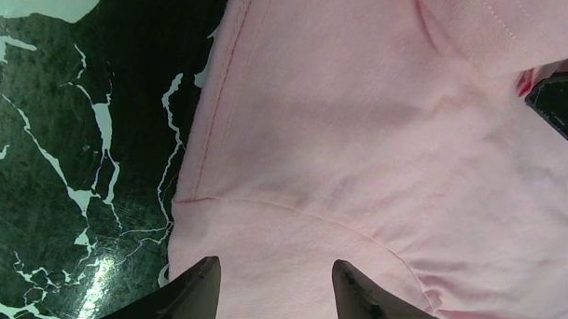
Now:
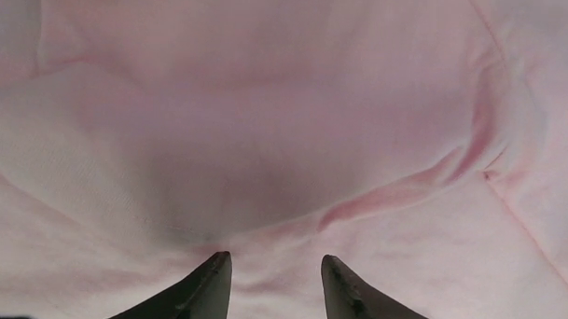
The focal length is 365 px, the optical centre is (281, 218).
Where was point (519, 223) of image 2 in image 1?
out of view
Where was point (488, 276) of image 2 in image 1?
out of view
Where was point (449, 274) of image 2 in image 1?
out of view
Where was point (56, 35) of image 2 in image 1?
out of view
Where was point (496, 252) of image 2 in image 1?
out of view
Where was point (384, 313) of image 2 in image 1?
on the gripper
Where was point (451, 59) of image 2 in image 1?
out of view
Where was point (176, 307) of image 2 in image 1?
on the gripper
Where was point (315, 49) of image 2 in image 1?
out of view
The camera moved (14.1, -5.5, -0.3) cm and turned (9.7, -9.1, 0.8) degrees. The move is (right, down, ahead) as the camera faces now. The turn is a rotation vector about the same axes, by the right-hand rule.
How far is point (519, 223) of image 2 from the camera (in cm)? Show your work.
In image 1: out of view, so can't triangulate
Depth ≈ 19.7 cm
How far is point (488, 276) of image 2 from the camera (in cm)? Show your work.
In image 1: out of view, so can't triangulate
Depth ≈ 21.1 cm
